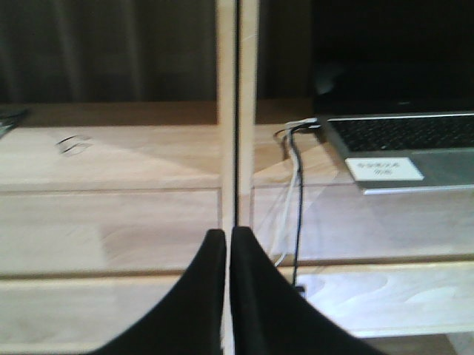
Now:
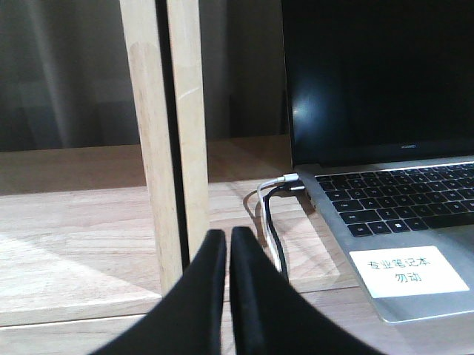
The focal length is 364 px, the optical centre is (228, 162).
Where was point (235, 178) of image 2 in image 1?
[269, 122]
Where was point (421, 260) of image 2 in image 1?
[395, 164]
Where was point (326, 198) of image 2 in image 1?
[335, 132]
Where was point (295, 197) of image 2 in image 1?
[312, 134]
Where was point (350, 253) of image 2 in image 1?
[347, 159]
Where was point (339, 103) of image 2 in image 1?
[350, 67]
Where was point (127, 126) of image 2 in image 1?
[183, 90]
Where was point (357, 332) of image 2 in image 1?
[350, 218]
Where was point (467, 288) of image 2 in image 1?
[422, 178]
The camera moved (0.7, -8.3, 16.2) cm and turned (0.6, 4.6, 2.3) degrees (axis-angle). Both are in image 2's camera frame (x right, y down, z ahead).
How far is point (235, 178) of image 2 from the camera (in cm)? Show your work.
Match in image 1: (269, 122)
Lens distortion: small
Corrected for the turn = (269, 122) rotated by (-0.6, -4.6, -2.3) degrees = (238, 125)
Parallax in y = 125 - 178 = -53 px
Pixels from centre = 125 - 162 = -37 px
Depth = (focal length × move down - pixels from centre × move ahead) / parallax = (364 × (-8.3) - (-37) × 16.2) / (-53) = (-3021.2 - (-599.4)) / (-53) = -2421.8 / (-53) = 45.7 cm
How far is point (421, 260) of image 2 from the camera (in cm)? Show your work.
Match in image 1: (395, 164)
Lens distortion: small
Corrected for the turn = (395, 164) rotated by (-0.6, -4.6, -2.3) degrees = (361, 162)
Parallax in y = 162 - 260 = -98 px
Pixels from centre = 162 - 162 = 0 px
Depth = (focal length × move down - pixels from centre × move ahead) / parallax = (364 × (-8.3) - 0 × 16.2) / (-98) = (-3021.2 - 0) / (-98) = -3021.2 / (-98) = 30.8 cm
